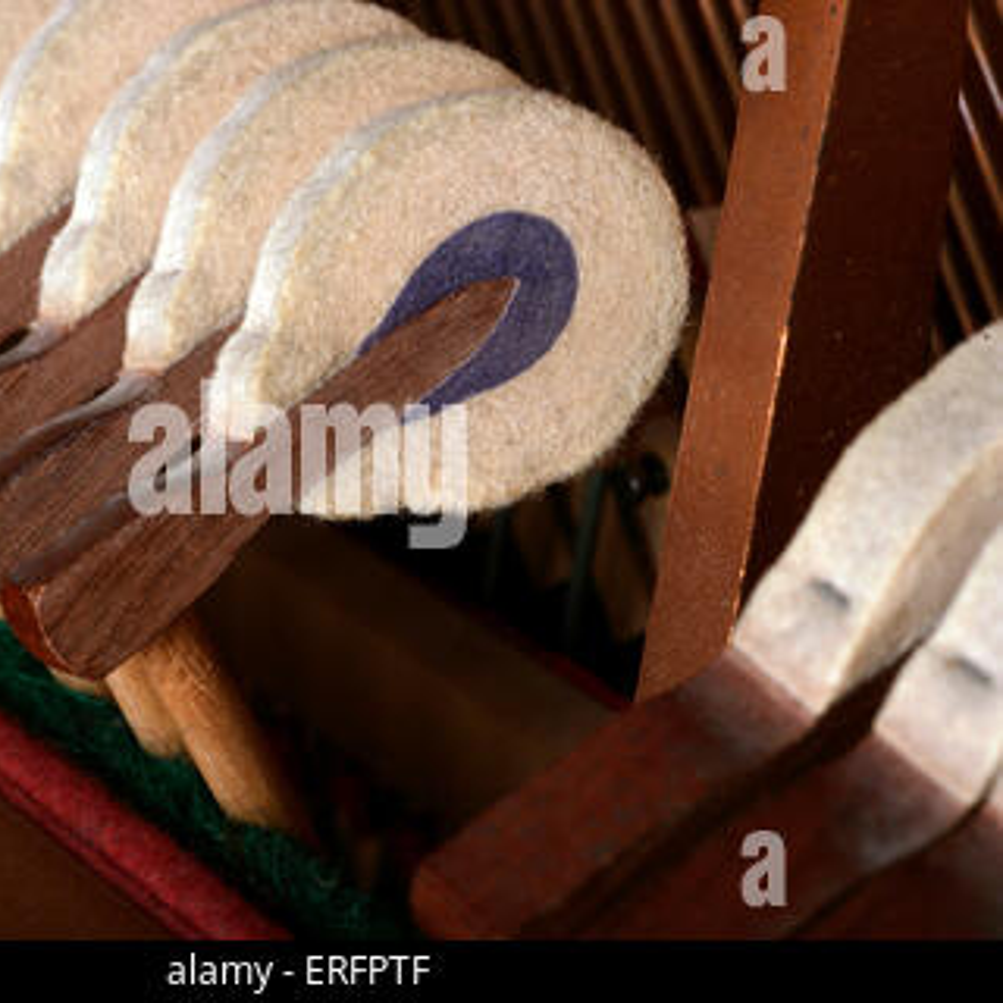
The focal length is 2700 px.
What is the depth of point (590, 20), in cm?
35.9
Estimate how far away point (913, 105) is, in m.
0.266
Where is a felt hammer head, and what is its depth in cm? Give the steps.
Location: (440, 246)
Edge pixels: (208, 396), (678, 214)
Span in the image = √((678 − 208)² + (396 − 214)²) = 504 px
True span ≈ 5.2 cm
Distance = focal length × true span / span in the image = 2700 × 5.2 / 504 = 27.9 cm
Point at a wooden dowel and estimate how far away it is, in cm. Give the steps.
Location: (220, 731)
Edge pixels: (161, 637), (299, 838)
Span in the image = √((299 − 161)² + (838 − 637)²) = 244 px
True span ≈ 3.0 cm
Distance = focal length × true span / span in the image = 2700 × 3.0 / 244 = 33.2 cm
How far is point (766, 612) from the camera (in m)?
0.237
